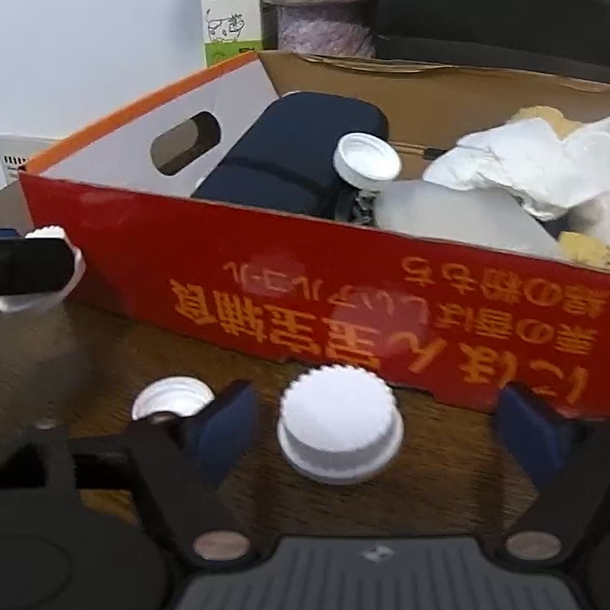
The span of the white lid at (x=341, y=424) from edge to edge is 1.5 inches.
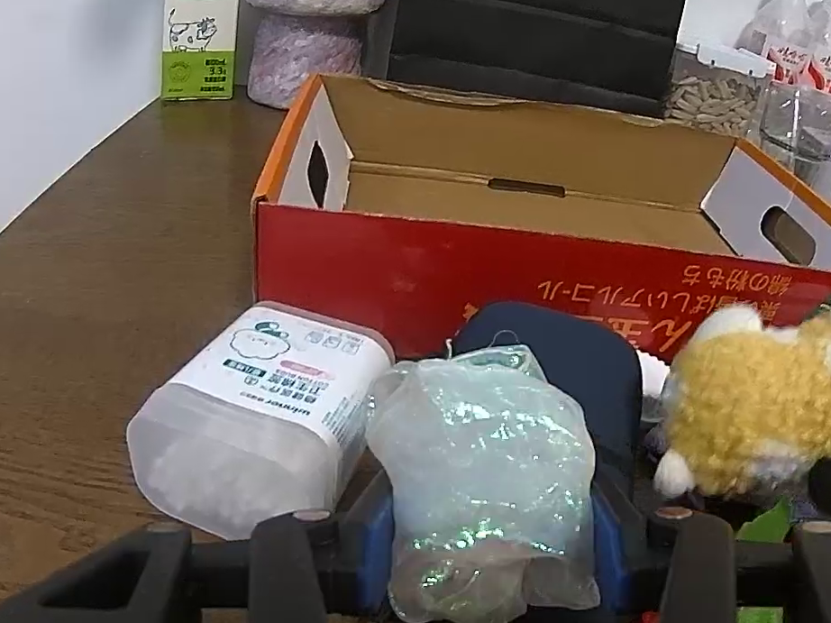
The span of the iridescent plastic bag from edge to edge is 1.6 inches.
